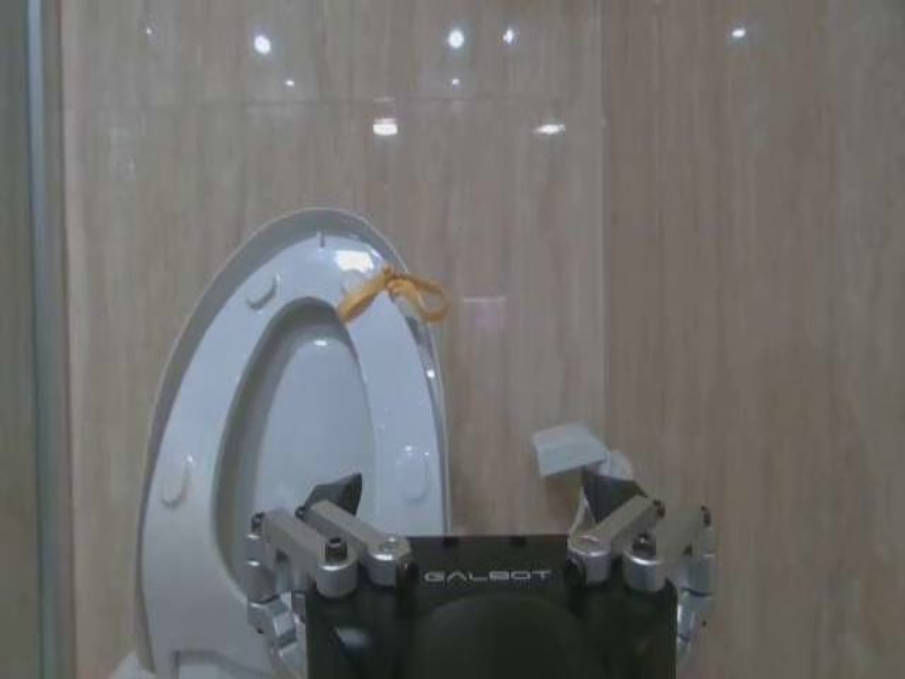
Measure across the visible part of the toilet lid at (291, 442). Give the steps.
True span ≈ 38.6 cm
Edges: (150, 442), (444, 442)
Span in pixels = 444 - 150 = 294 px
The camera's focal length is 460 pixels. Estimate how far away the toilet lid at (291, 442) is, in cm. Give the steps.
Distance = focal length × true span / span in pixels = 460 × 38.6 / 294 = 60.4 cm
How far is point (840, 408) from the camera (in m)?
0.334
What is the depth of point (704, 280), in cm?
52.5
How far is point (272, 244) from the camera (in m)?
0.670
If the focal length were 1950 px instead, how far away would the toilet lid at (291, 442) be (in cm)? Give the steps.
Distance = focal length × true span / span in pixels = 1950 × 38.6 / 294 = 256.0 cm
